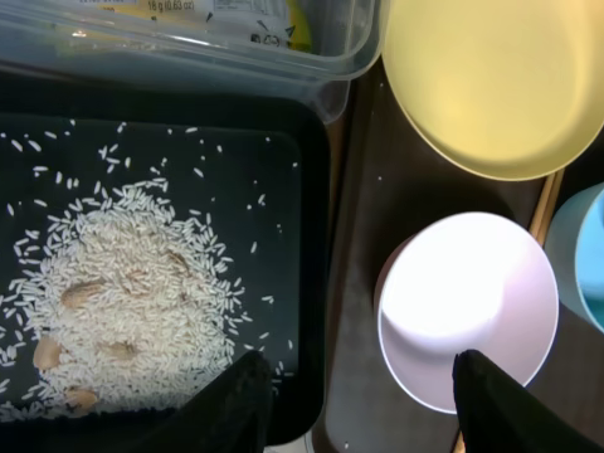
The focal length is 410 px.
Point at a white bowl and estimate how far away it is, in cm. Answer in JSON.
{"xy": [466, 288], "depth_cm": 28.8}
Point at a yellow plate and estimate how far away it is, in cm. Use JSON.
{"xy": [502, 64], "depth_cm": 29.0}
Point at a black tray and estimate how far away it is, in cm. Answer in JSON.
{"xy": [16, 106], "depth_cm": 20.8}
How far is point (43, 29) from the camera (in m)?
0.149
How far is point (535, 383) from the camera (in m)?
0.311
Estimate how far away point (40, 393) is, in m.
0.220
